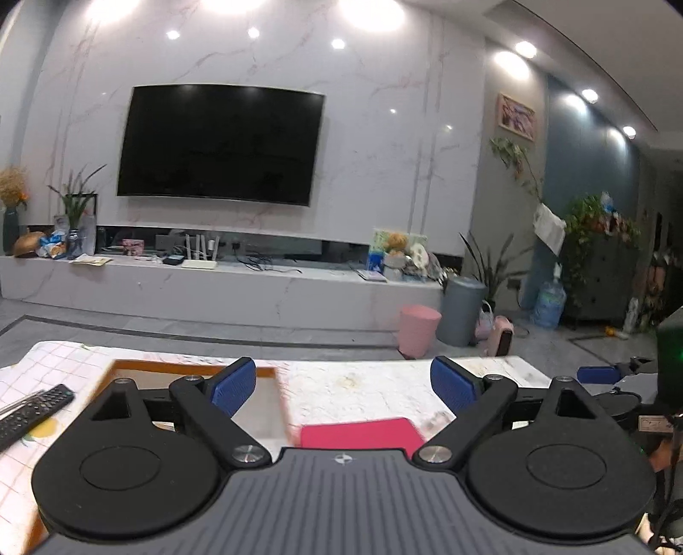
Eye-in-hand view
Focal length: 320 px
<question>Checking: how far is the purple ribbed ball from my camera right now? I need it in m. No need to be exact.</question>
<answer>not in frame</answer>
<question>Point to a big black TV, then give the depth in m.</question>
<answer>(220,145), 1.6m</answer>
